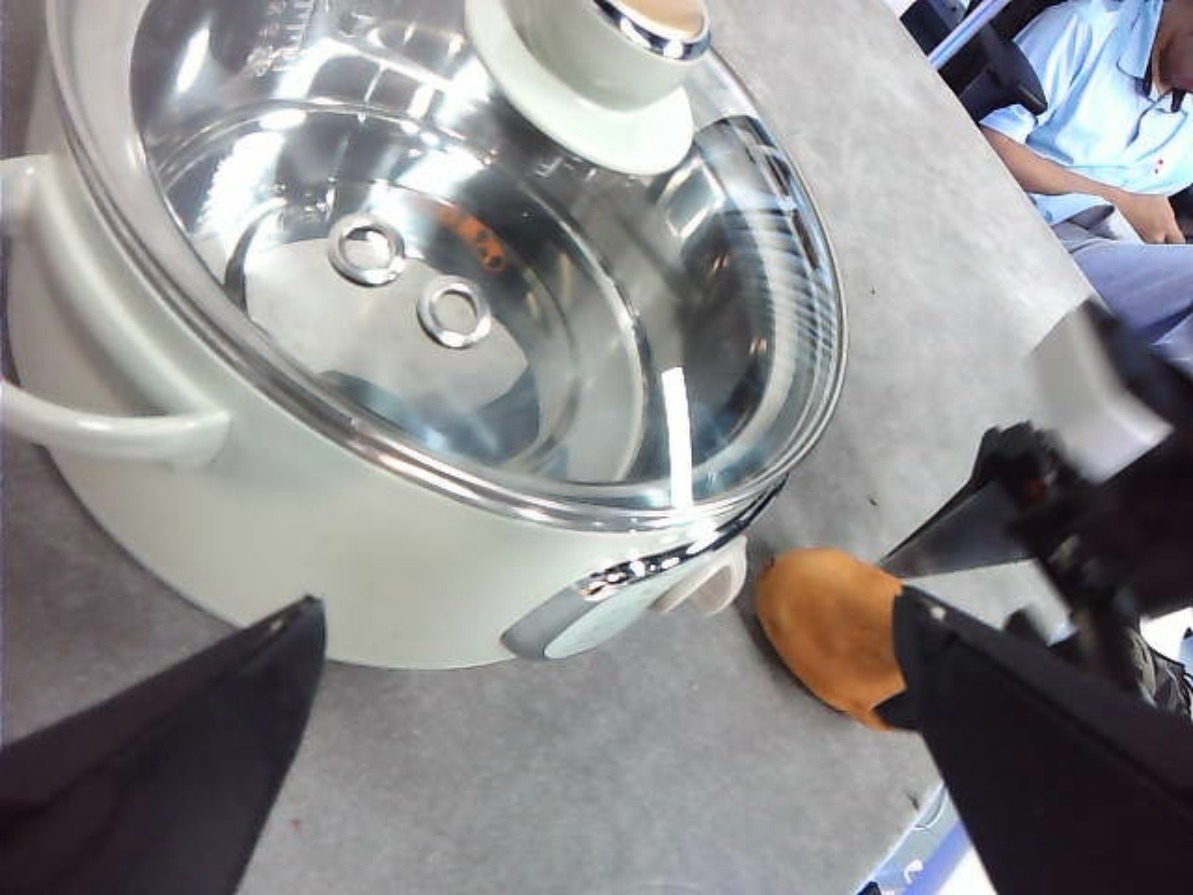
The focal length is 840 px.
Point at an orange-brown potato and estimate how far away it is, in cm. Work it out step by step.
Pixel: (828, 633)
Edges: (829, 549), (829, 705)
Size in pixels = 705 - 549 = 156 px
Real size ~ 7.0 cm
Distance from the camera = focal length * real size / size in pixels = 840 * 7.0 / 156 = 37.7 cm
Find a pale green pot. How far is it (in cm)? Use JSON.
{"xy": [282, 541], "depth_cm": 20.9}
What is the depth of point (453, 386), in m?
0.328
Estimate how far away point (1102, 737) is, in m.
0.087
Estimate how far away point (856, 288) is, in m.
0.596
